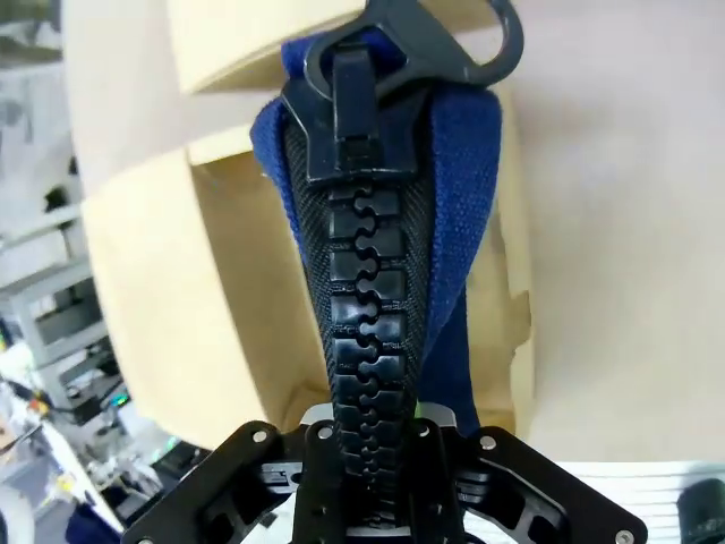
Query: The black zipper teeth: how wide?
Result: 1.3 centimetres.
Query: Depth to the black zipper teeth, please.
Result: 7.5 centimetres.
